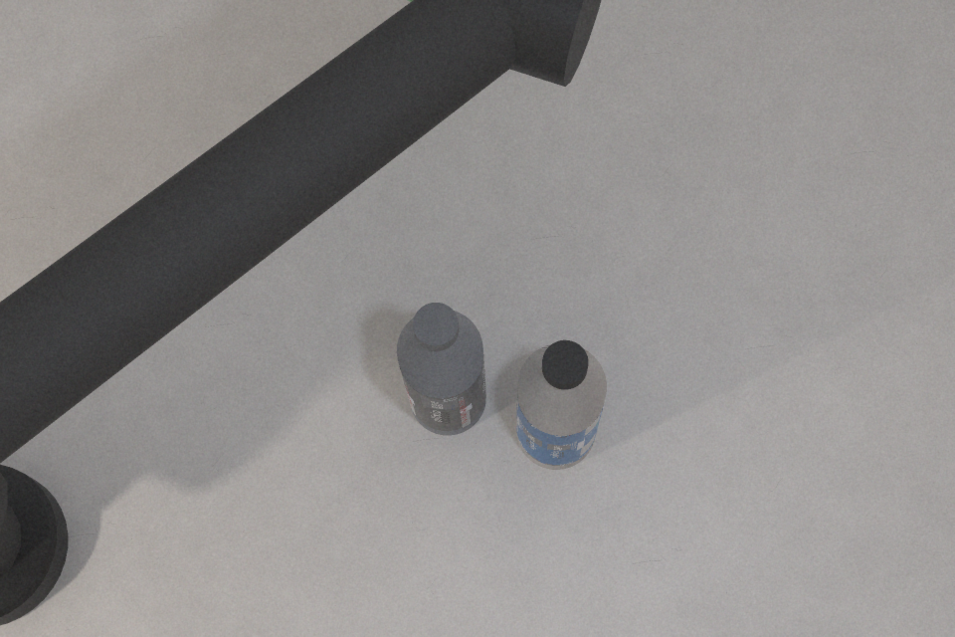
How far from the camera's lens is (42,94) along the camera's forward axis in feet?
3.778

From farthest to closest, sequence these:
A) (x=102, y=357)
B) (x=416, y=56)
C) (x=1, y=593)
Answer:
(x=1, y=593) > (x=416, y=56) > (x=102, y=357)

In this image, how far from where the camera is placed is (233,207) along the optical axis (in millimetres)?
761

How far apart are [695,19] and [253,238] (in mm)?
546

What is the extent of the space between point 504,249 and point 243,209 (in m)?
0.368

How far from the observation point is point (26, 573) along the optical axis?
987 millimetres

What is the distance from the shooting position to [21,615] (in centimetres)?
100.4

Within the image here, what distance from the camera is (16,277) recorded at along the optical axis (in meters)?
1.099

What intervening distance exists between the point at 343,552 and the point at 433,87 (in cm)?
39.0

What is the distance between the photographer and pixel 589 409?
0.907 metres

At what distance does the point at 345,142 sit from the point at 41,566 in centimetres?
42.7

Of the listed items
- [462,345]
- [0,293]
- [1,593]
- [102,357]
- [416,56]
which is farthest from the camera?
[0,293]

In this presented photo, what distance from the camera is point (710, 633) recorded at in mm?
996

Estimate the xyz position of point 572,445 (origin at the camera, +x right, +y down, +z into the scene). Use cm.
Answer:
(6.8, 9.1, 96.4)

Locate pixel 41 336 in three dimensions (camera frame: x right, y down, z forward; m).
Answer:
(-0.235, 0.010, 0.721)

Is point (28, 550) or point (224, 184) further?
point (28, 550)

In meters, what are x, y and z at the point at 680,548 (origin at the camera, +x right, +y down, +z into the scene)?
(0.155, 0.175, 1.016)

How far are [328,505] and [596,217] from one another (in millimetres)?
319

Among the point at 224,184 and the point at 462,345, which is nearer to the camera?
the point at 224,184

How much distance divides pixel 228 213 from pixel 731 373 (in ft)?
1.530

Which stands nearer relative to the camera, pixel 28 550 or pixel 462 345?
pixel 462 345

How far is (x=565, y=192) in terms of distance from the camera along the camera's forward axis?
1.111 meters

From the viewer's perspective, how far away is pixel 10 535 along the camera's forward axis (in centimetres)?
97.4
